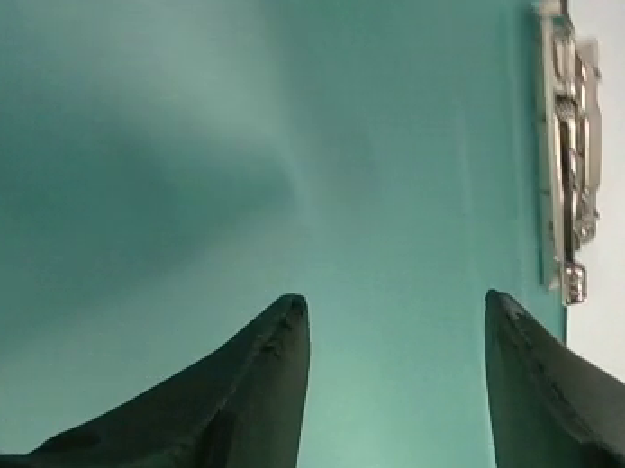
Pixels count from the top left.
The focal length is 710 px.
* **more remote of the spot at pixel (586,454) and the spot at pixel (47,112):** The spot at pixel (47,112)
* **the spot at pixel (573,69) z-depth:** 20 centimeters
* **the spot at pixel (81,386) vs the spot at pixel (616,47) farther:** The spot at pixel (616,47)
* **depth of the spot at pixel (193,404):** 9 centimeters
